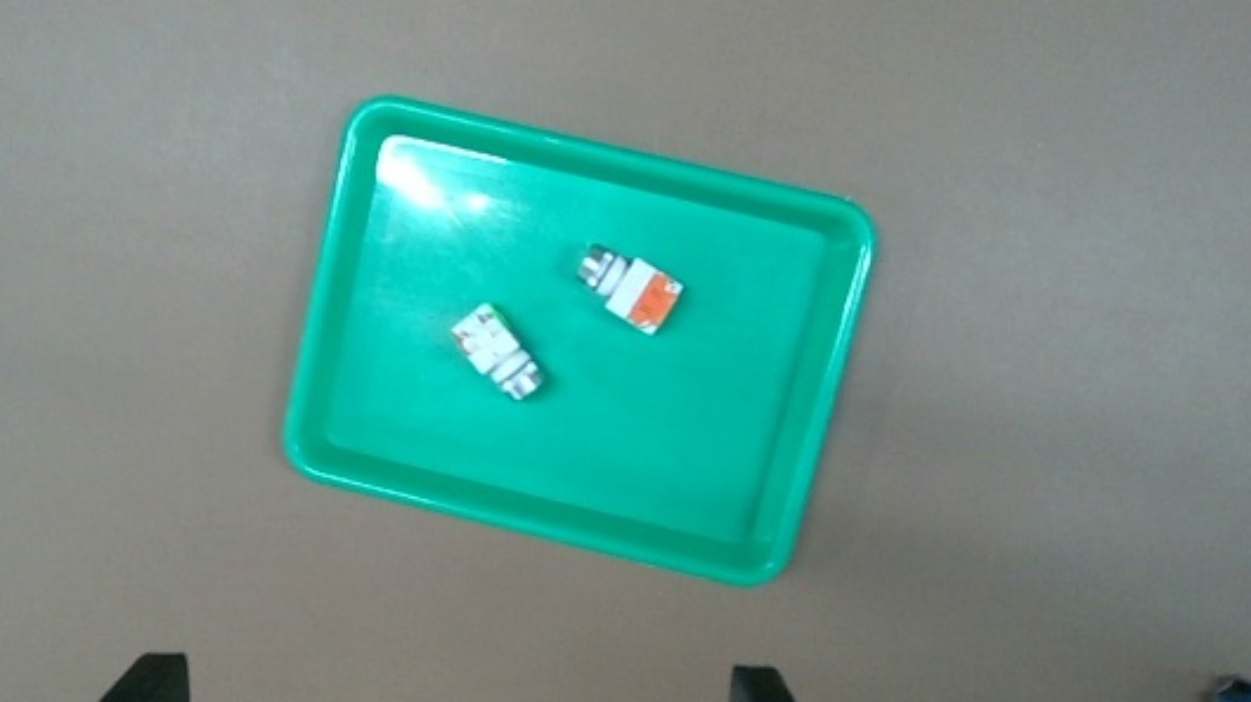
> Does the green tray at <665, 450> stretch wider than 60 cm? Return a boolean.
False
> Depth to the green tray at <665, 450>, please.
61 cm.
